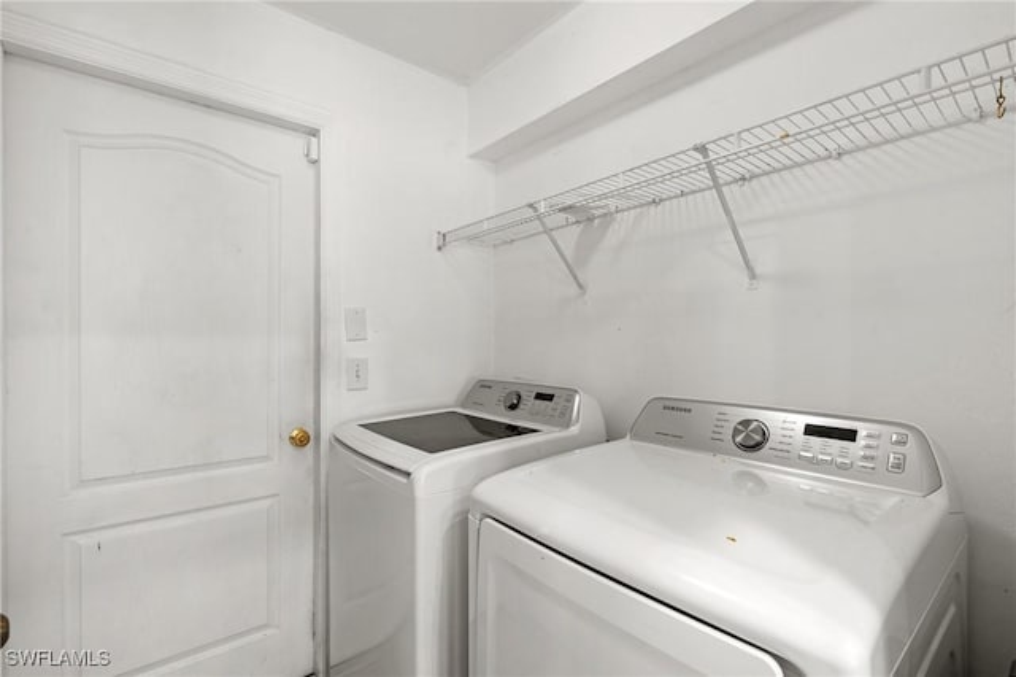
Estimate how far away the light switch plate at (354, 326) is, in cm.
184.6
